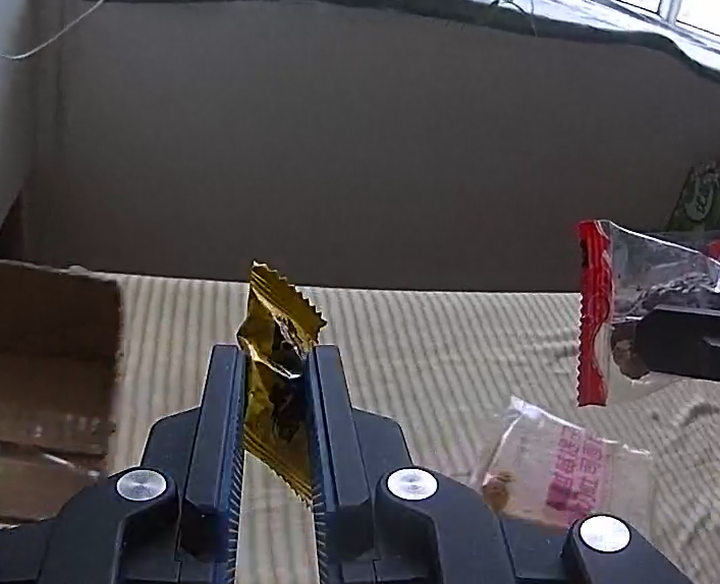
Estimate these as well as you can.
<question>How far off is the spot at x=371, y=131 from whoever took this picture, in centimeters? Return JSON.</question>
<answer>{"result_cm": 84.5}</answer>
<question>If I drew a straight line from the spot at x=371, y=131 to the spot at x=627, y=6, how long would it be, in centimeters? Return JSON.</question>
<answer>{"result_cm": 117.8}</answer>
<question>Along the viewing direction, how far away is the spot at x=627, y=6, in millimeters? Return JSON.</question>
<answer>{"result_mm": 1540}</answer>
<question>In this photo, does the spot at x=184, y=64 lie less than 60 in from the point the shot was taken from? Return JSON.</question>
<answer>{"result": true}</answer>
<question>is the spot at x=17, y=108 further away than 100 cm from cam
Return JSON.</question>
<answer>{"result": false}</answer>
